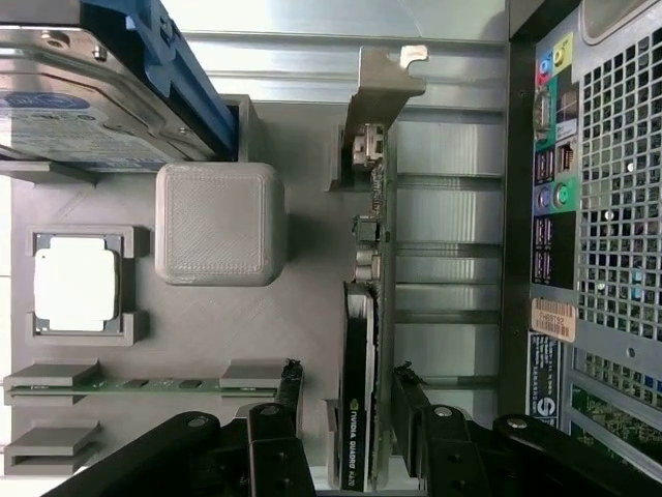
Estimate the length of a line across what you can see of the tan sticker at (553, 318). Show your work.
Real size ≈ 1.8 cm
Endpoints: (550, 336), (556, 302)
Apparent size = √((556 - 550)² + (336 - 302)²) = 35 px
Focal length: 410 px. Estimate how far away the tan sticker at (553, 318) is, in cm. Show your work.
Depth = focal length · real size / apparent size = 410 · 1.8 / 35 = 21.1 cm
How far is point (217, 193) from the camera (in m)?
0.09
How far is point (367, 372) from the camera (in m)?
0.16
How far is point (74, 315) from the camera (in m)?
0.21
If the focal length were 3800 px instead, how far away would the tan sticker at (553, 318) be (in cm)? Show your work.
Depth = focal length · real size / apparent size = 3800 · 1.8 / 35 = 195.4 cm
